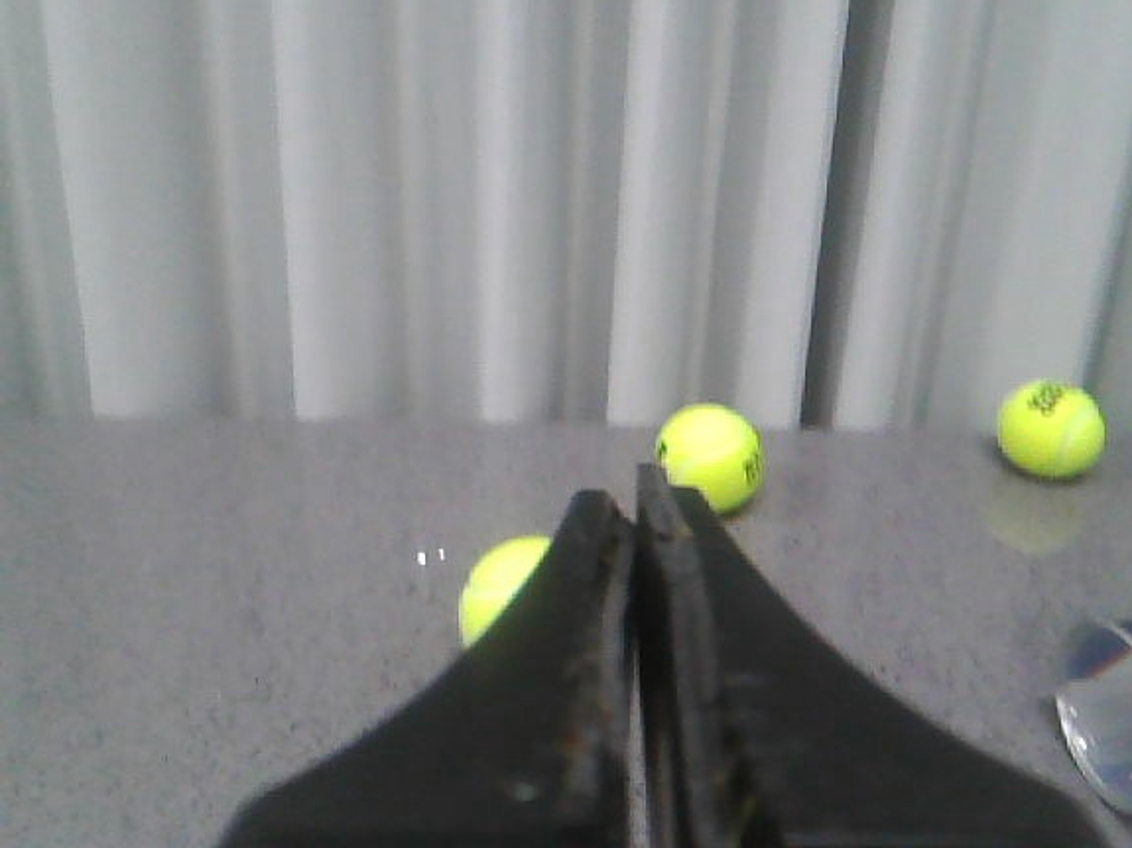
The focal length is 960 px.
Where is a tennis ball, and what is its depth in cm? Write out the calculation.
Pixel: (705, 443)
Endpoints: (664, 423), (759, 482)
Size in pixels = √((759 − 664)² + (482 − 423)²) = 112 px
Real size ≈ 6.9 cm
Depth = focal length × real size / size in pixels = 960 × 6.9 / 112 = 59.1 cm
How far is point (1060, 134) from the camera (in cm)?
67.8
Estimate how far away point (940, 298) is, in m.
0.738
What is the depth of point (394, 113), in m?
0.668
